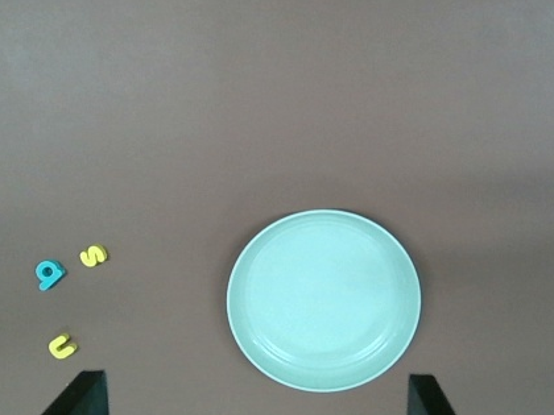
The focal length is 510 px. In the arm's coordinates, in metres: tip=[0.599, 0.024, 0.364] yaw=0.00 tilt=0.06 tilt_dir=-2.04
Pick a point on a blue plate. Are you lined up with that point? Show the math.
Blue plate: pixel (323, 286)
Where the gripper would land: (290, 199)
Error right in the image: about 0.033 m
Error up in the image: about -0.094 m
Image right, in the arm's axes = (cos(yaw), sin(yaw)) = (cos(0.00), sin(0.00)) = (1.000, 0.000)
Image up, in the arm's axes = (-sin(yaw), cos(yaw)) = (0.000, 1.000)
Move = error right * image right + error up * image up = 0.033 * (1.000, 0.000) + (-0.094) * (0.000, 1.000) = (0.033, -0.094) m
Goal = tip + move = (0.599, 0.024) + (0.033, -0.094) = (0.632, -0.070) m
Length of the move = sqrt(0.033^2 + (-0.094)^2) = 0.100 m
Lined up (within 0.02 m)? 0.100 >= 0.02, so no
